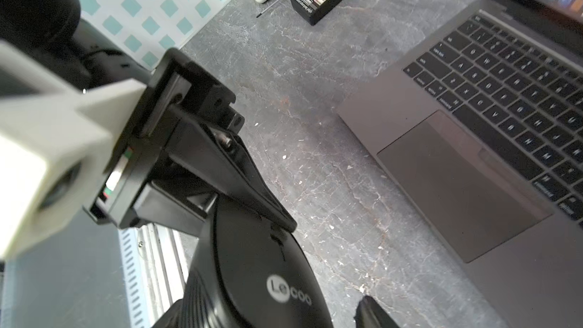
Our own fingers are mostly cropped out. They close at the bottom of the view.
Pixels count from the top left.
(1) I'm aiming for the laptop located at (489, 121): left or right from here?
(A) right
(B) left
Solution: (A) right
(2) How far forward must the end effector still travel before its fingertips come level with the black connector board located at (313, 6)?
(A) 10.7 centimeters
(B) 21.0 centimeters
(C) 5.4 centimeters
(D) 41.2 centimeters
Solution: (D) 41.2 centimeters
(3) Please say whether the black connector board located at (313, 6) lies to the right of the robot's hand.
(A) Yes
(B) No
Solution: (A) Yes
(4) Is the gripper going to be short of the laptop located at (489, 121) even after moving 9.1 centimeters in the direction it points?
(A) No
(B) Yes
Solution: (B) Yes
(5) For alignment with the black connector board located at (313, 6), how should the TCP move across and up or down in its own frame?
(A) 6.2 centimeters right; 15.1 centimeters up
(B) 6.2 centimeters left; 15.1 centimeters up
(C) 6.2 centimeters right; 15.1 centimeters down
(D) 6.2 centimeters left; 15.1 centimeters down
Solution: (A) 6.2 centimeters right; 15.1 centimeters up
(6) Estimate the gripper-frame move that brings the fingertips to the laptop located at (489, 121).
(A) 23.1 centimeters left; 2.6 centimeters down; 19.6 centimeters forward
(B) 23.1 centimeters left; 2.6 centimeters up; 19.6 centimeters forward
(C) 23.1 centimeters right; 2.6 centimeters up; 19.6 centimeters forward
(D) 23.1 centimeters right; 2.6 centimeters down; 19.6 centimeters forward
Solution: (C) 23.1 centimeters right; 2.6 centimeters up; 19.6 centimeters forward
